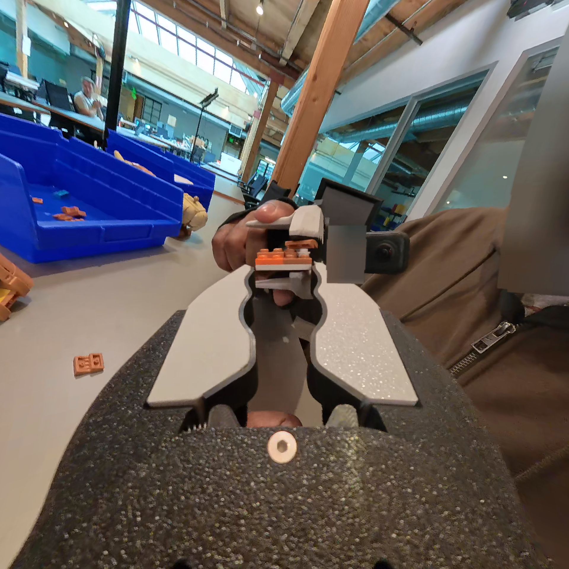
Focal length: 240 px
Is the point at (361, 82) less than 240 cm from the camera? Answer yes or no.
No.

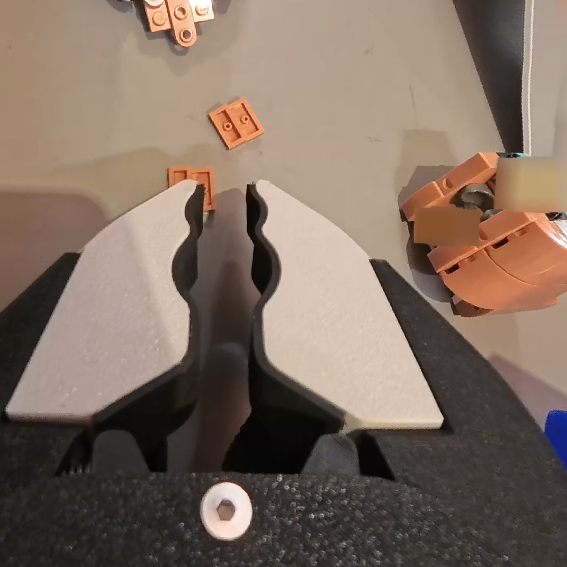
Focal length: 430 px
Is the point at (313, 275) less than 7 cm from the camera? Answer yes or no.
No.

